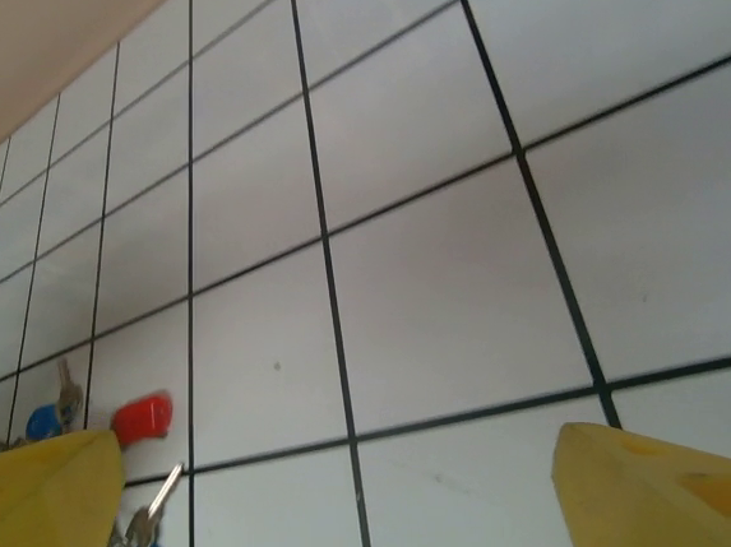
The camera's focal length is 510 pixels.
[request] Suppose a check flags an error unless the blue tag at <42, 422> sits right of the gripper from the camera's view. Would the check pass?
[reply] no
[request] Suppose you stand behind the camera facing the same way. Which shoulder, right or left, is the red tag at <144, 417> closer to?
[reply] left
